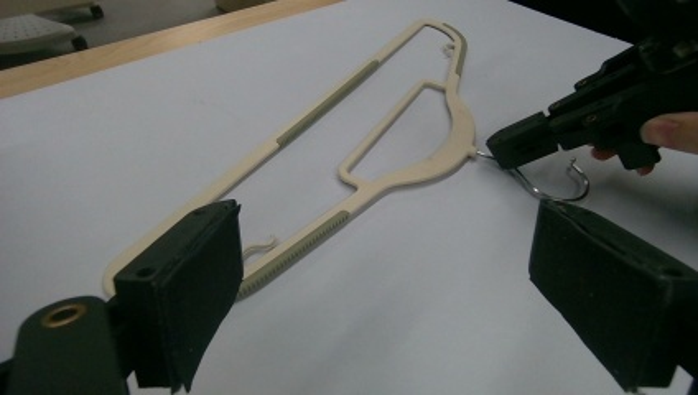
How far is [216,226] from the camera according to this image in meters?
0.081

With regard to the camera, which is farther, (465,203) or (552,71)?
(552,71)

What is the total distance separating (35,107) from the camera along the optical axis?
0.891 feet

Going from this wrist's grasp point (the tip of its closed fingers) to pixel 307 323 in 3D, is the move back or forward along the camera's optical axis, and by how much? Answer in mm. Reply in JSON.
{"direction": "forward", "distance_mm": 59}

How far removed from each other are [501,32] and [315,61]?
23.2 centimetres

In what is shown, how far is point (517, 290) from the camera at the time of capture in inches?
7.53

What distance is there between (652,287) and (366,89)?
280 millimetres

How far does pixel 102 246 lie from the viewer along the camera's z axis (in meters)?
0.194

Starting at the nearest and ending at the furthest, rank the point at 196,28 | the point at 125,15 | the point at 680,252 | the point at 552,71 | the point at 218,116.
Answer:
the point at 680,252
the point at 218,116
the point at 552,71
the point at 196,28
the point at 125,15

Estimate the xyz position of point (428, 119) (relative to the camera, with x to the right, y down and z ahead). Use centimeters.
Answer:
(6.4, -6.4, 29.1)

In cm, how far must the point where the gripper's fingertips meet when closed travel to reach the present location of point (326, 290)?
8.5

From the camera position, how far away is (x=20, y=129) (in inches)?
9.98

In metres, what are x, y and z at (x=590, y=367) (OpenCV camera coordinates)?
(0.113, 0.080, 0.166)

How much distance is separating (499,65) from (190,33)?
34.5 centimetres

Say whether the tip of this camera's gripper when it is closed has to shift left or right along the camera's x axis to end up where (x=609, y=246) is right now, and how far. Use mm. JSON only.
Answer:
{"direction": "right", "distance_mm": 43}

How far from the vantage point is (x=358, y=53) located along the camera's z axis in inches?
14.13

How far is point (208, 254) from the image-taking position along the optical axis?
0.250 feet

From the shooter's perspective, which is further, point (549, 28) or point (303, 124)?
point (549, 28)

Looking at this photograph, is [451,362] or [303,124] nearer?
[451,362]

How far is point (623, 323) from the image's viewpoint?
67 mm

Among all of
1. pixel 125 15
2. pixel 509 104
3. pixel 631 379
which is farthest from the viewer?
pixel 125 15

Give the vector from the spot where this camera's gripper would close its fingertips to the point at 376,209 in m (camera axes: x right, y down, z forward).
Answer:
(0.007, 0.000, 0.110)

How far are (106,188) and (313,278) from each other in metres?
0.146

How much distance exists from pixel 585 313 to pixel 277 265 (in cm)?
14.5

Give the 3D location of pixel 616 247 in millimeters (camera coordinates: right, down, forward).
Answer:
(53, 10, 70)

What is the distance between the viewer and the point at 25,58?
1409mm

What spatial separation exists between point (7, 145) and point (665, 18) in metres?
0.401
